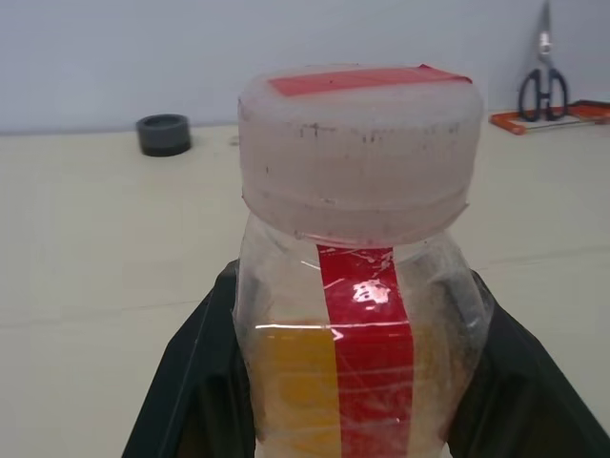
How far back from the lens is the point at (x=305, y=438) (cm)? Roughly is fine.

7cm.

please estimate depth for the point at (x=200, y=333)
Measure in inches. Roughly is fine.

3in.

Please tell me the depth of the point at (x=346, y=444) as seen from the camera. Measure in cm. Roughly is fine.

6cm.

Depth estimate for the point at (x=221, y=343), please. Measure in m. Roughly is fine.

0.06m.

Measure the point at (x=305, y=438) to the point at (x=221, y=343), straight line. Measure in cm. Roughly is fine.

2cm.

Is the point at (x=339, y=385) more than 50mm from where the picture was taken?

Yes.

